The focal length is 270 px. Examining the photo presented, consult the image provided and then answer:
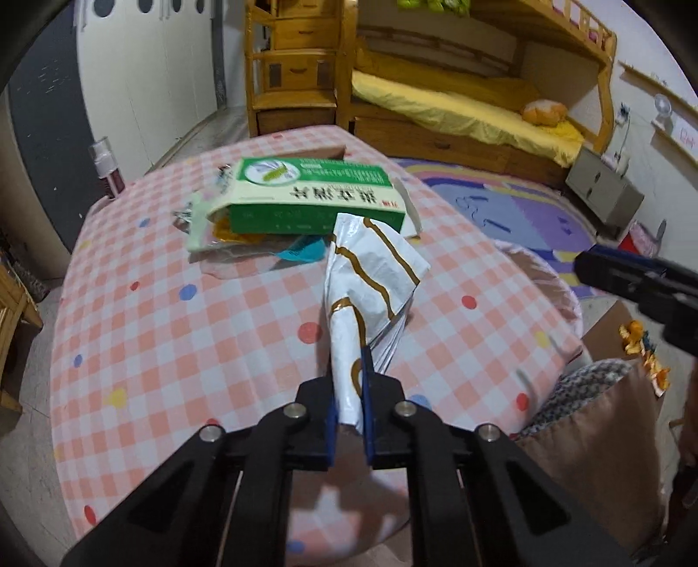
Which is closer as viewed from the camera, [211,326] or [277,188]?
[211,326]

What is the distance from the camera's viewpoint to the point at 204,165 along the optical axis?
0.301 metres

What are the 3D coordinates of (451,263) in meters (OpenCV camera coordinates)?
(0.085, -0.026, 0.209)

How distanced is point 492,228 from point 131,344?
1.155 m

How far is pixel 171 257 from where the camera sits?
0.196 m

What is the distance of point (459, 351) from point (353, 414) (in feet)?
0.353

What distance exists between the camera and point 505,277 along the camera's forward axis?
20.6cm

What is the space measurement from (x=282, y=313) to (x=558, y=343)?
0.215 m

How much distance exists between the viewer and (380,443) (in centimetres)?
6.4

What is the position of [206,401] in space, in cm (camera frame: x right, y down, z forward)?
(-8.2, 6.1, 13.1)

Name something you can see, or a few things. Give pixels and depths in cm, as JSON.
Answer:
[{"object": "green box", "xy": [306, 196], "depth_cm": 19.1}, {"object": "white bag", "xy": [371, 279], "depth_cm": 13.2}]

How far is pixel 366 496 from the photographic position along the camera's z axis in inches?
4.24

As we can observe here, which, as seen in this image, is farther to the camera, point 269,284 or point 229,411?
point 269,284

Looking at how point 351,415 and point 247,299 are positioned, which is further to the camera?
point 247,299

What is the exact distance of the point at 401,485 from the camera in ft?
0.366

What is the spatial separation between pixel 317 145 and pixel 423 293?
0.914ft

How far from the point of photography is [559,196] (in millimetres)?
1333

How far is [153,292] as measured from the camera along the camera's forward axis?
0.567 ft
